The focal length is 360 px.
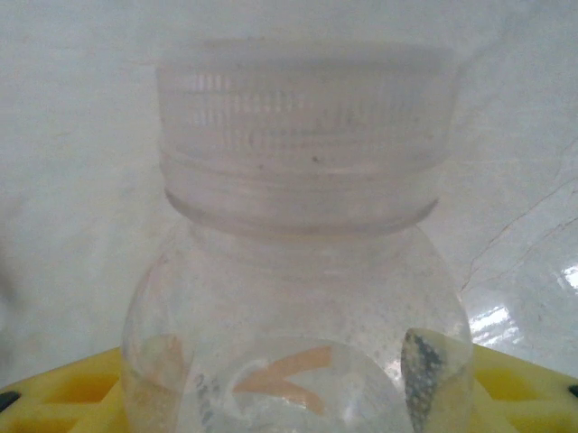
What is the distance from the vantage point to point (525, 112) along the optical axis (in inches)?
5.80

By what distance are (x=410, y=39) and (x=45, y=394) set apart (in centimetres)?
17.3

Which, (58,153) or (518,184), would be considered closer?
(518,184)

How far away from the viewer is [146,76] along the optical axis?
20.7cm

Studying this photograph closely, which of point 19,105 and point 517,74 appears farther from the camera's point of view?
point 19,105

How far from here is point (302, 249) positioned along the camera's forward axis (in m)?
0.228

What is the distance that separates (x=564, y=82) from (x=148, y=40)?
20.3 centimetres

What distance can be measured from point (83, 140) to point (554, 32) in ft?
0.864

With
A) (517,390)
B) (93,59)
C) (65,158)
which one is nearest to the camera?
(517,390)

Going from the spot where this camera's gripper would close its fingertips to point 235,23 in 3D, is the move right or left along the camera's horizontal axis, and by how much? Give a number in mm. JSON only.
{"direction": "left", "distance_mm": 27}

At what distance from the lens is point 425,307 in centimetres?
18.4

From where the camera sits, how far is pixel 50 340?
332mm

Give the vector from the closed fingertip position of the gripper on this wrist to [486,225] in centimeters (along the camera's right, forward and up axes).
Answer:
(9.3, 7.3, 3.2)

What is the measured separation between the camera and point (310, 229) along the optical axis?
22.4cm

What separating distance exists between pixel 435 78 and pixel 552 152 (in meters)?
0.058

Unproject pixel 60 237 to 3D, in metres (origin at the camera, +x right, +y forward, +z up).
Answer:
(-0.179, 0.281, -0.016)

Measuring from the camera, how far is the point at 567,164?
0.484 ft

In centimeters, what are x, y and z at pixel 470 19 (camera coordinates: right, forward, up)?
(7.6, 14.4, 8.2)

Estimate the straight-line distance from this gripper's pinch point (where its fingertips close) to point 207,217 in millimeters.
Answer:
180

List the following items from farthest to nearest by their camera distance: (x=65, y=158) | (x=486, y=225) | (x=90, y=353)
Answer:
(x=90, y=353)
(x=65, y=158)
(x=486, y=225)

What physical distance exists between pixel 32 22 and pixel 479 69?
263mm

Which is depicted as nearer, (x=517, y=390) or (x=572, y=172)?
(x=517, y=390)

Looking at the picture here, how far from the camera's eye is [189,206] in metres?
0.266

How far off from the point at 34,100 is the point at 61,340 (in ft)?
0.701

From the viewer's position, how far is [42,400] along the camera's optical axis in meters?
0.061

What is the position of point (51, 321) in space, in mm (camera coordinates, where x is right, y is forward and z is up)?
(-214, 322, -95)

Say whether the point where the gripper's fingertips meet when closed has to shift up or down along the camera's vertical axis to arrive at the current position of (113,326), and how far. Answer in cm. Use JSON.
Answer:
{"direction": "down", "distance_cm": 5.4}
